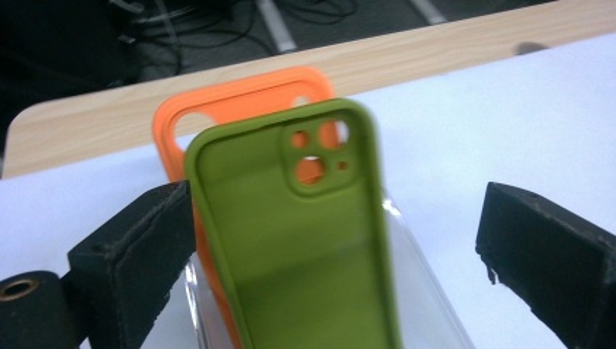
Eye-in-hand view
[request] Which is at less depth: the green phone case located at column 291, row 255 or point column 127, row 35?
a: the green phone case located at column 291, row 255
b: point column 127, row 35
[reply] a
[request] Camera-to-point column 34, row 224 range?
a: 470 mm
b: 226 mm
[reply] b
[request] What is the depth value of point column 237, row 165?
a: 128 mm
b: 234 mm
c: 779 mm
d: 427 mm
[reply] a
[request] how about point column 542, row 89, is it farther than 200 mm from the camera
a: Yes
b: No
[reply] a
